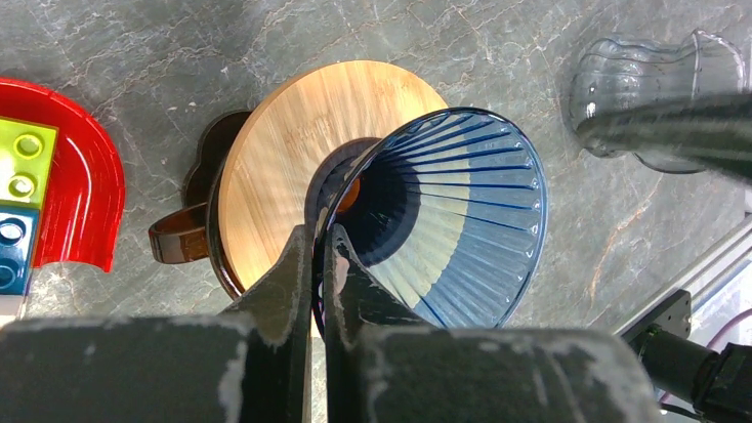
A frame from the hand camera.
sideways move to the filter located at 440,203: Right by 5.2cm.
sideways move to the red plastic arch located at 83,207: Left by 10.8cm.
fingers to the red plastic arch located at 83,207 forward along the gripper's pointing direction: 3.8cm.
